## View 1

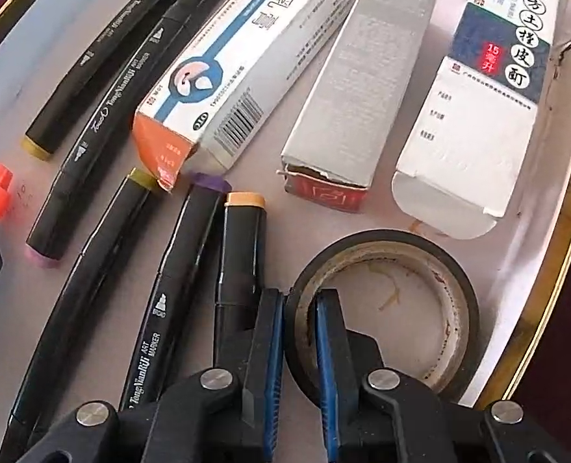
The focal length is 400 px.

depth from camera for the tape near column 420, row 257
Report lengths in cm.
11.7 cm

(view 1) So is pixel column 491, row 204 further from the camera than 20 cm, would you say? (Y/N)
N

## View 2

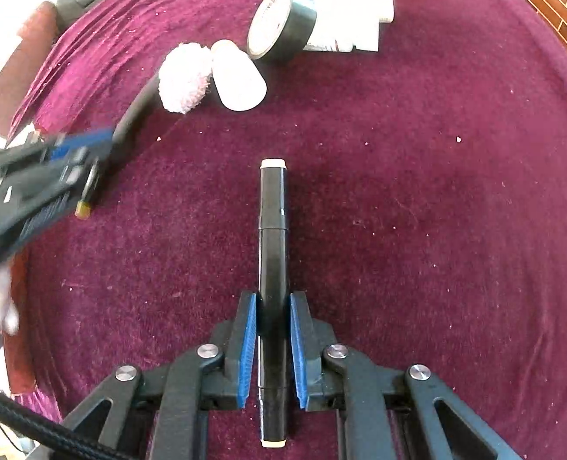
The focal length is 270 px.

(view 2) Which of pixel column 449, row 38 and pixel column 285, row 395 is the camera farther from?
pixel column 449, row 38

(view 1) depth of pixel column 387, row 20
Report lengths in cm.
11.7 cm

